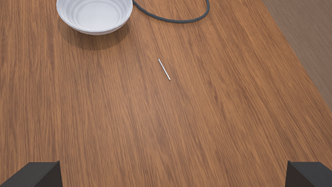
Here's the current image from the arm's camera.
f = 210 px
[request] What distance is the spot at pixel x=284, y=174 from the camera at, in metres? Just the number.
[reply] 0.321
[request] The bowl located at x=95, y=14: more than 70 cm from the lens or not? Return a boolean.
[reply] false
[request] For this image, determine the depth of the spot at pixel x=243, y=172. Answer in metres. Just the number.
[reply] 0.314
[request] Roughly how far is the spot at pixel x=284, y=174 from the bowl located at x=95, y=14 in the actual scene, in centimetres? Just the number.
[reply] 42.7
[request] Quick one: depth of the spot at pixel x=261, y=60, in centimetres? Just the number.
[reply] 41.1
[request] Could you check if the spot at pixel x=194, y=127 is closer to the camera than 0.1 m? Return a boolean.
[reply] false
